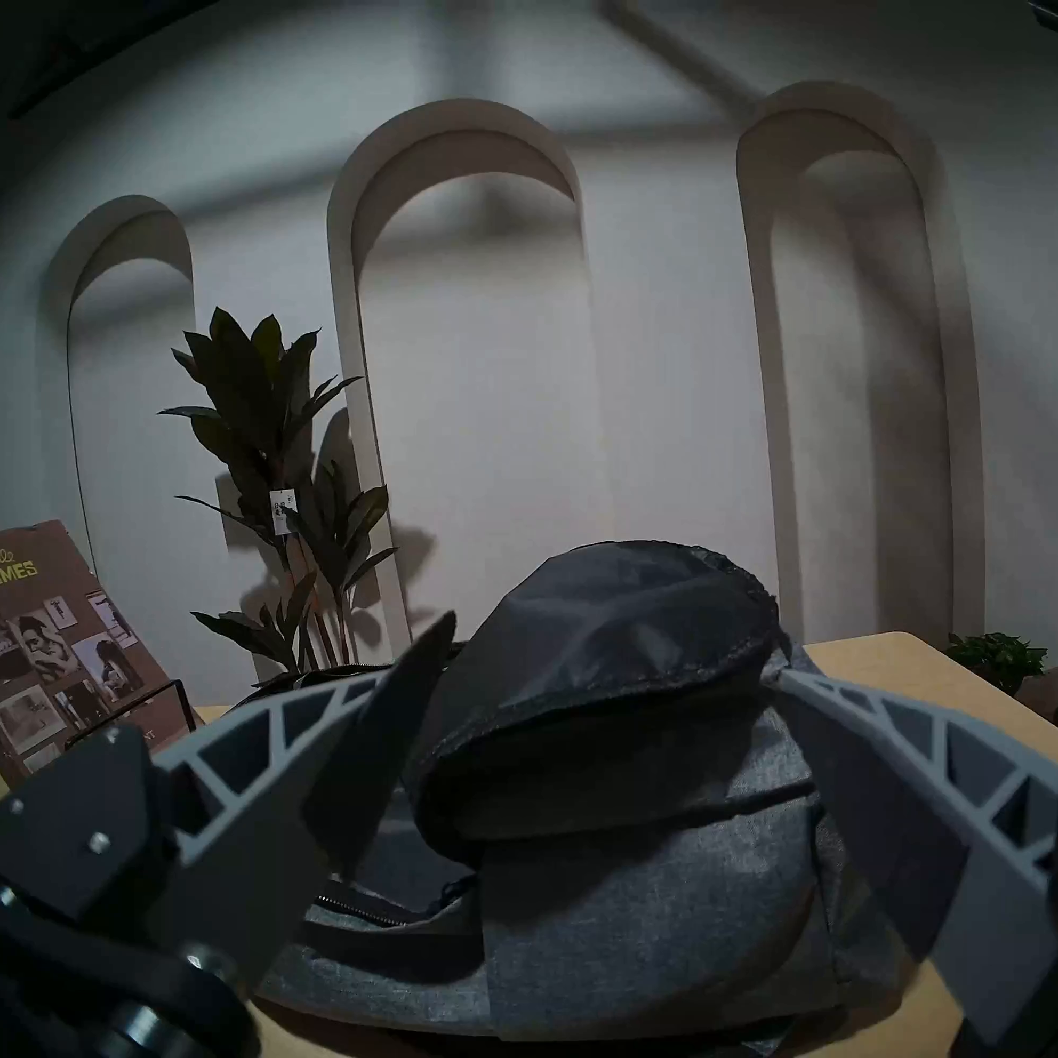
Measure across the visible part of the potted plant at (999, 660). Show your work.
Physical size ≈ 28.9 cm
Opposite edges: (950, 639), (1033, 675)
Size in pixels = sqrt((1033 - 950)^2 + (675 - 639)^2) = 90 px
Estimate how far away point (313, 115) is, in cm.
140.5
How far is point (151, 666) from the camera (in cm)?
40.2
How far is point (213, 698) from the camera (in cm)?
181.7
